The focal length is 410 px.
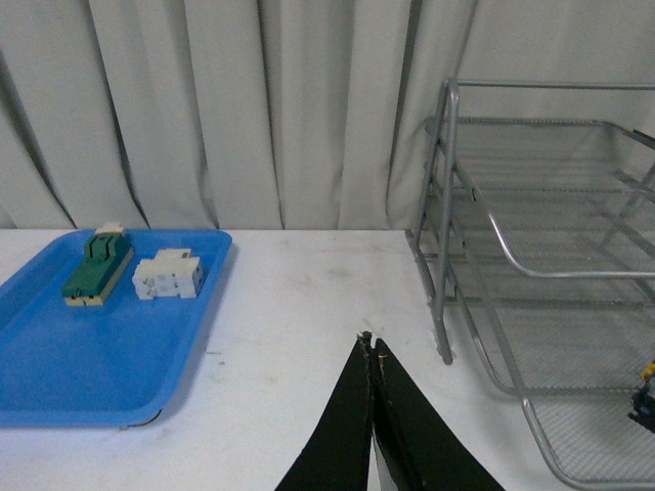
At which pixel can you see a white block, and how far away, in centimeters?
(166, 277), 51.2 centimeters

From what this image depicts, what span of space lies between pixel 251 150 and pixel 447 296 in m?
0.34

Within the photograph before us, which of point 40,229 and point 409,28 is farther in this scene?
point 40,229

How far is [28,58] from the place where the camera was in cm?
51.4

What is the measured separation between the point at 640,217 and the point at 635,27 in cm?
23.2

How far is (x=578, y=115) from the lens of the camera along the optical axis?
1.818 feet

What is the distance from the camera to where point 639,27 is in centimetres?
49.5

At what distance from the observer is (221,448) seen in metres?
0.36

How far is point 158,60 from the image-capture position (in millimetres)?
513

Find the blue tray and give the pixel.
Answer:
[103, 353]

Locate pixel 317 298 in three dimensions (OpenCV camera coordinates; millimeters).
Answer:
(-12, 61, 537)

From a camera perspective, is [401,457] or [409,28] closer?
[401,457]

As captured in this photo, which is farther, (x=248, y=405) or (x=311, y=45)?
(x=311, y=45)

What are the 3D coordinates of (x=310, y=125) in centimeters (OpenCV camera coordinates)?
(-2.3, -17.6, 56.9)

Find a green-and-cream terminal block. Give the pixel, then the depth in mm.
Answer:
[97, 268], 532 mm

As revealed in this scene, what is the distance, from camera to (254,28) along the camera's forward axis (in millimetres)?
493

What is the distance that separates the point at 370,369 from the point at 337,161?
0.55 metres

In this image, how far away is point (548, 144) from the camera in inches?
22.62

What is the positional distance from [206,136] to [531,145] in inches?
18.08

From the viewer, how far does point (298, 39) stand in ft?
1.63

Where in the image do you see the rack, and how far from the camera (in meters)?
(445, 205), 0.449 meters

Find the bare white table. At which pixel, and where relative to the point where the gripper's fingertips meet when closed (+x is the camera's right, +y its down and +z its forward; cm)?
[298,308], offset (-4.6, 5.1, 41.9)
